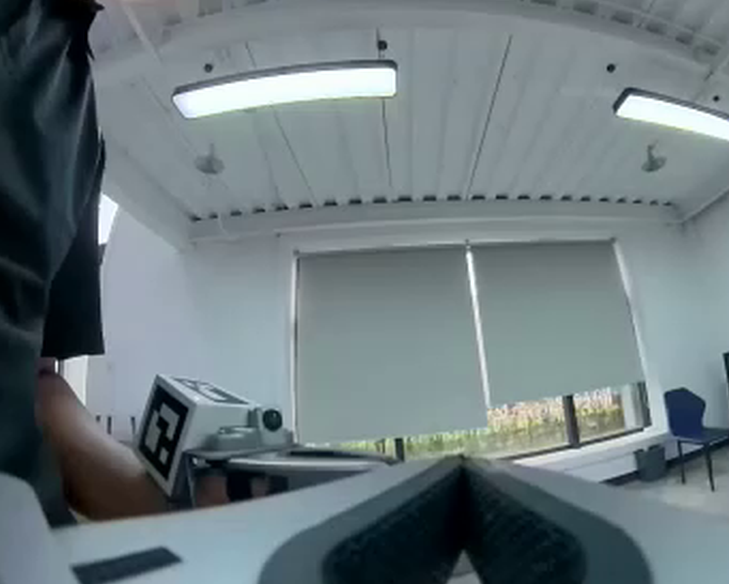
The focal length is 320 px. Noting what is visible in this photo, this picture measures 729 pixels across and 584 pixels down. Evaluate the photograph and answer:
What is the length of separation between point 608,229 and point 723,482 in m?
2.88

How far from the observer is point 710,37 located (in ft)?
3.06

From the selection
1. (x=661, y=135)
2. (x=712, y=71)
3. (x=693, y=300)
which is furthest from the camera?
(x=693, y=300)

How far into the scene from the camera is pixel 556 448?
8.540ft

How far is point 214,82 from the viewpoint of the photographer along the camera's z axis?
1550mm

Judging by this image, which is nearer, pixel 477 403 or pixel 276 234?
pixel 477 403

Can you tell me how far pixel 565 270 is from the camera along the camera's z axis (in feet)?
9.75

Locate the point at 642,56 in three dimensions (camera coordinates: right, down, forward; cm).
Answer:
(146.6, -143.5, 115.8)

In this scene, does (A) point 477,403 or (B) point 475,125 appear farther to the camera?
(A) point 477,403

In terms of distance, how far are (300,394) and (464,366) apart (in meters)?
1.57

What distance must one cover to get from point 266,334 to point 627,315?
12.374ft

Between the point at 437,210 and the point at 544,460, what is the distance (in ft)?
8.73

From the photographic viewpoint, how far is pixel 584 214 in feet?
9.44

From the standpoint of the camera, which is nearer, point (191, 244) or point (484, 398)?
point (484, 398)

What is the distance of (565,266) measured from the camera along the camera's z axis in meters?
2.98

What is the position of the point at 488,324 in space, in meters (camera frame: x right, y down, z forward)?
(1.186, 0.316, 2.964)

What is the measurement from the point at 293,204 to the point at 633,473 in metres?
4.32

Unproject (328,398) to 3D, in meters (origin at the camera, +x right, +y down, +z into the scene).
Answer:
(-0.364, 0.983, 3.017)

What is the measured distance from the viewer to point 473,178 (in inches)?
108.67

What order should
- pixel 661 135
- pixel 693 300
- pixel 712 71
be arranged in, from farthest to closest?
pixel 693 300 → pixel 661 135 → pixel 712 71

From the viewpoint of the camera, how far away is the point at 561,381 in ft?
8.77

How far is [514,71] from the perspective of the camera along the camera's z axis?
5.465 feet

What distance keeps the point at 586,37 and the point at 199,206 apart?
3.46 m
